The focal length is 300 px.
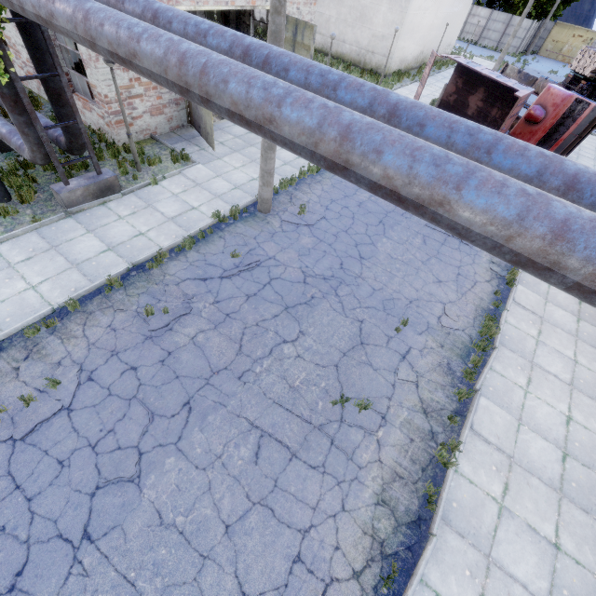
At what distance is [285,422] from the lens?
612cm

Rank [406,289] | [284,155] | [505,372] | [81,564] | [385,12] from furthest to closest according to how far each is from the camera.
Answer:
[385,12]
[284,155]
[406,289]
[505,372]
[81,564]

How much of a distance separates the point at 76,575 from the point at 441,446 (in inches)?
254

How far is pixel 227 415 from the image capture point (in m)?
6.07

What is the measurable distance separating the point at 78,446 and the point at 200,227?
6364mm

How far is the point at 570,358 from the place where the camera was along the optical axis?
8.30 m

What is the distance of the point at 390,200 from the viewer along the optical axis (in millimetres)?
2807

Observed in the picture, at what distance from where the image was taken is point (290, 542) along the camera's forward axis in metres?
4.96

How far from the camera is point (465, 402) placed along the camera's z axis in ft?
23.1

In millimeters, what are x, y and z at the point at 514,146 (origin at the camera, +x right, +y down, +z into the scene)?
(2123, -1484, 2922)

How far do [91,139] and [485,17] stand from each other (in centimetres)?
5613

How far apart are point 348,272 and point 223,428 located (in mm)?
5671

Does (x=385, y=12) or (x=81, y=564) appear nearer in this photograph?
(x=81, y=564)

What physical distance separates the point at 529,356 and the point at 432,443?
4.26 metres

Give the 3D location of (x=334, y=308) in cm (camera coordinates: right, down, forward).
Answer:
(102, 30, 827)

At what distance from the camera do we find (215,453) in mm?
5613

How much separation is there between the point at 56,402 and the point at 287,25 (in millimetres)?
17453

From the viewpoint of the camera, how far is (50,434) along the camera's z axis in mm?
5426

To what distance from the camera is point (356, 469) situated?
5.79 meters

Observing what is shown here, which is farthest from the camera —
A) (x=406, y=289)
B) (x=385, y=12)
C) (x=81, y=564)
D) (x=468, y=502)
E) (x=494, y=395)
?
(x=385, y=12)

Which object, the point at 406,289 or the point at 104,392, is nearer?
the point at 104,392

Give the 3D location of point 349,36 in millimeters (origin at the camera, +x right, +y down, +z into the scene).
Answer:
(4200, -21229, 24219)

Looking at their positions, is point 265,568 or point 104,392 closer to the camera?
point 265,568
